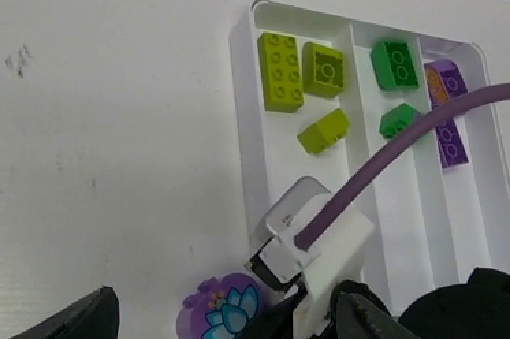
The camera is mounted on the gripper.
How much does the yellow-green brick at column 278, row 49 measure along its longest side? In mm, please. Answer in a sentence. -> It measures roughly 67 millimetres.
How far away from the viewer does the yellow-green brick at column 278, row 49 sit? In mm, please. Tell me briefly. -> 455 millimetres or so.
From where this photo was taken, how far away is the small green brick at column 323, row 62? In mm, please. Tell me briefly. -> About 481 millimetres from the camera.
